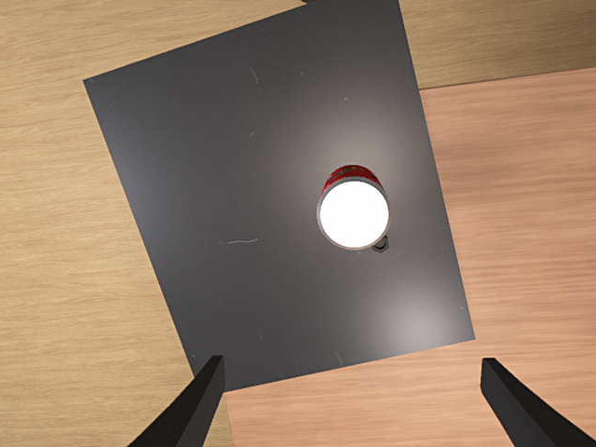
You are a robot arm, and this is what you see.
the nut at (382, 248) observed depth ... 50 cm.
the can at (354, 209) observed depth ... 37 cm.
pixel (80, 43) observed depth ... 122 cm.
pixel (23, 296) observed depth ... 142 cm.
pixel (357, 435) observed depth ... 57 cm.
